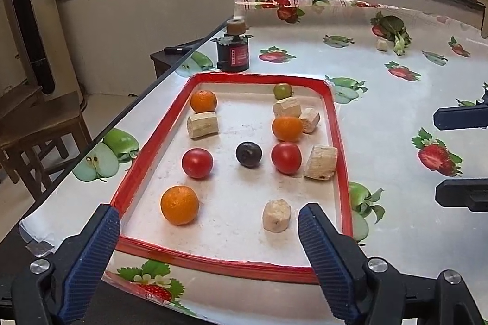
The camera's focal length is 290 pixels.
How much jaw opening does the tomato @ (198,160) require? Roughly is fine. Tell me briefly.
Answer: About 3 cm, judging by the image.
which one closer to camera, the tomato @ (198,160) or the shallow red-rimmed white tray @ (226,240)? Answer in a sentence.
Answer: The shallow red-rimmed white tray is nearer the lens.
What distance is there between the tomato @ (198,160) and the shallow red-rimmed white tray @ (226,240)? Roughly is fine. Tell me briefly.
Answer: 9 cm or so.
